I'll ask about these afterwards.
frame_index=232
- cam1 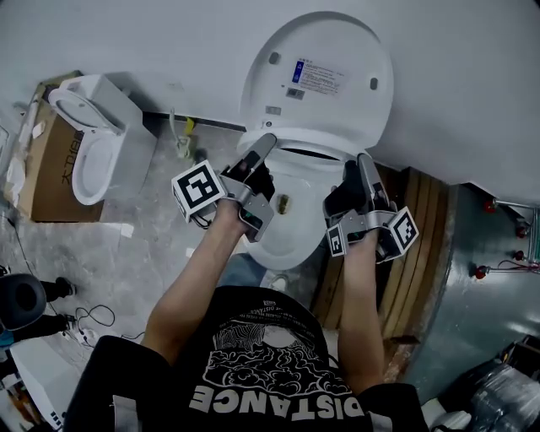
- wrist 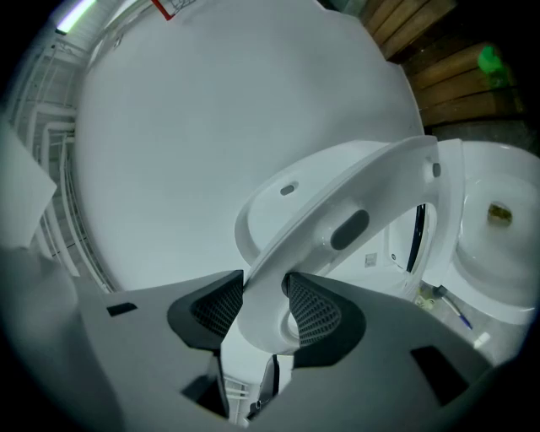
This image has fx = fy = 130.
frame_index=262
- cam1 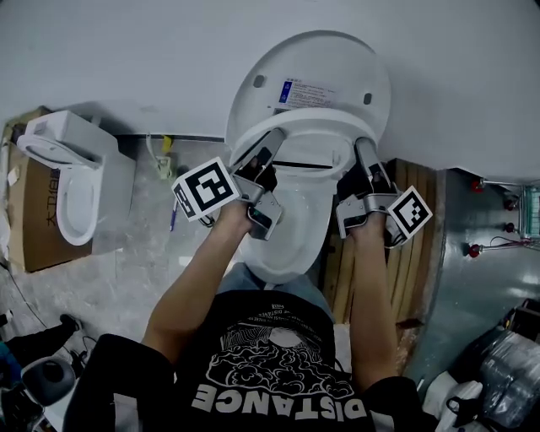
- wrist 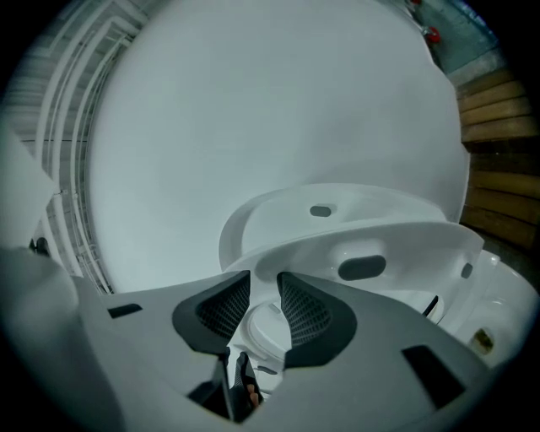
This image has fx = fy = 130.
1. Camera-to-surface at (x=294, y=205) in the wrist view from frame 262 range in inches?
~10.3 inches
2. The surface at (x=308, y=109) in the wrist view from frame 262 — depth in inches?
~10.1 inches
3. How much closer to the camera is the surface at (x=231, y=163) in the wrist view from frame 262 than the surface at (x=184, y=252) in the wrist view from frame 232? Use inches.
7.9 inches
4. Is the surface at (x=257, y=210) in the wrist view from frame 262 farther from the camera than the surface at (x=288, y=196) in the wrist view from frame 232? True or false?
false
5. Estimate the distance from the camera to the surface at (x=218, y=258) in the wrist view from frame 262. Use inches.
~14.2 inches
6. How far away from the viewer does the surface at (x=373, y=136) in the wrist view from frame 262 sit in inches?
~9.6 inches
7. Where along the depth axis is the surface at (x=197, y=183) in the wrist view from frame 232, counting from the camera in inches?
~16.3 inches
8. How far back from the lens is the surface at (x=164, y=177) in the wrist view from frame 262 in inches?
~13.9 inches
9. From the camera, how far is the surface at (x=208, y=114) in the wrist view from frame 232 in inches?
~13.8 inches
